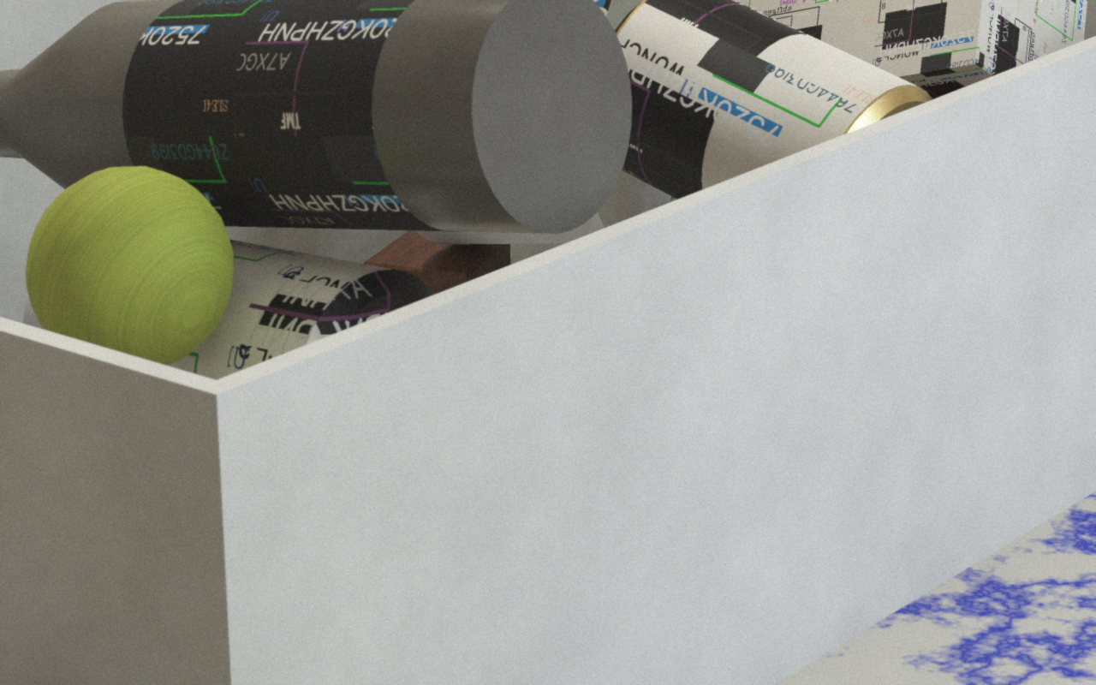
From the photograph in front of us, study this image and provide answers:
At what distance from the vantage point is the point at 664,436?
3.042 ft

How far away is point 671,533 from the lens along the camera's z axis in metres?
0.940

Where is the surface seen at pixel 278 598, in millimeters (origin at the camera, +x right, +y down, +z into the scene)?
(-69, 65, 806)

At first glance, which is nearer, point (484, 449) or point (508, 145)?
point (484, 449)

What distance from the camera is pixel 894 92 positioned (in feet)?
3.586

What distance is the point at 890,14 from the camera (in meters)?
1.173

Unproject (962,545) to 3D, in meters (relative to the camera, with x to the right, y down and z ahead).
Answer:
(0.142, 0.070, 1.082)

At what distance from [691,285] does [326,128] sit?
0.417 ft

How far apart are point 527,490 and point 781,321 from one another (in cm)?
12.4

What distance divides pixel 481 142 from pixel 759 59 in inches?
8.11

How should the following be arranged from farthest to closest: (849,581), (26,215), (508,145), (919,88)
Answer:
(26,215) > (919,88) > (849,581) > (508,145)

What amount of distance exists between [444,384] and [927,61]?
0.373 metres

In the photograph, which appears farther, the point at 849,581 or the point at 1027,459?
the point at 1027,459

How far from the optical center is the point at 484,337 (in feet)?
2.789

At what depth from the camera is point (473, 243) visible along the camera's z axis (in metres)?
1.263

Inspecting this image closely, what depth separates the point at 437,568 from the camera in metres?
0.855

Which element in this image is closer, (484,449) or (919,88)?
(484,449)

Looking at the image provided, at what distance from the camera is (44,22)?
4.044 ft

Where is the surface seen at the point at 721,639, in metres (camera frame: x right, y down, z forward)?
(0.054, 0.092, 0.974)

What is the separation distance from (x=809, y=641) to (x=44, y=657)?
10.95 inches

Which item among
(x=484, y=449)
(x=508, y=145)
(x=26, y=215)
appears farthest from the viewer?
(x=26, y=215)

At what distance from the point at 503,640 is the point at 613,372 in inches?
3.26

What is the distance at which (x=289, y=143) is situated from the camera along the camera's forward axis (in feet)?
3.202
